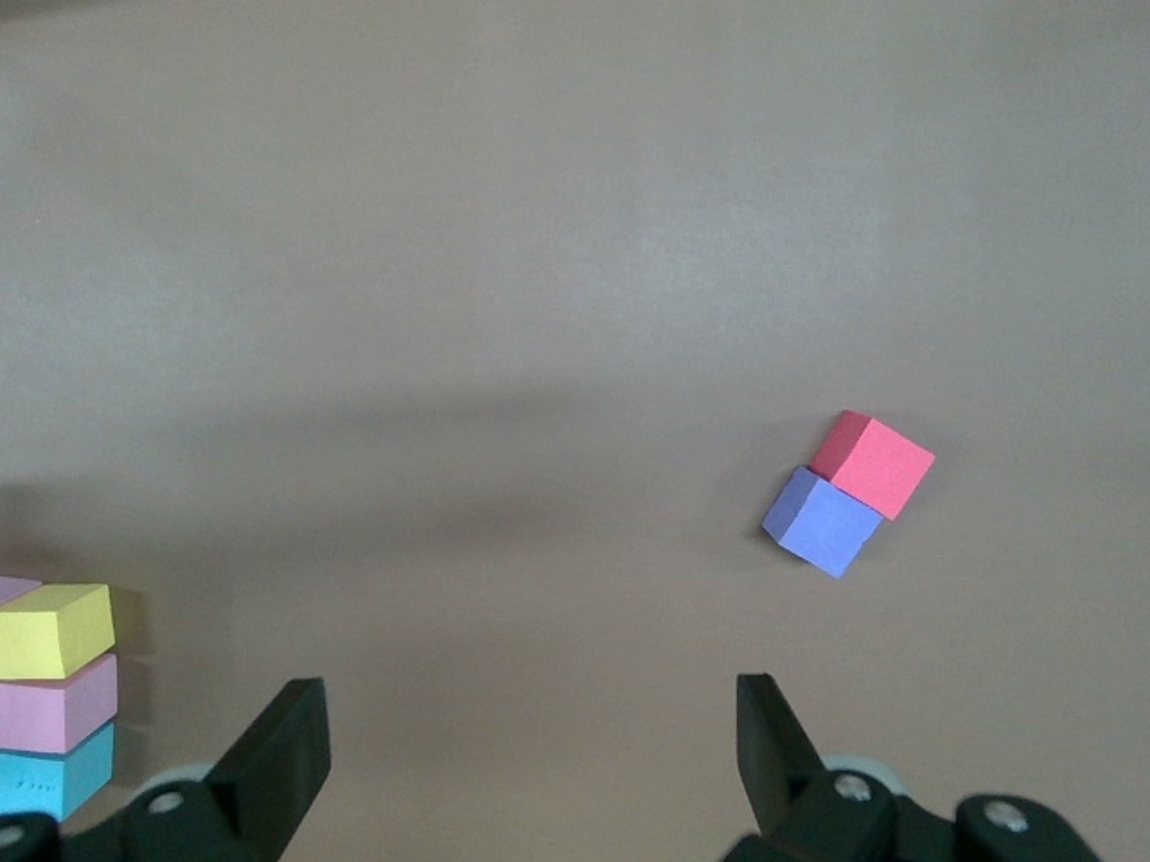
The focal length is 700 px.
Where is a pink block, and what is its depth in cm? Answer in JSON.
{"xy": [865, 458], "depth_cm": 53.3}
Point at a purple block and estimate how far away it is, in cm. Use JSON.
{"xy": [13, 588], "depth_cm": 64.0}
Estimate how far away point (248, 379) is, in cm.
60.3
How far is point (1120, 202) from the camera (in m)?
0.549
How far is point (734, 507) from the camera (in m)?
0.600
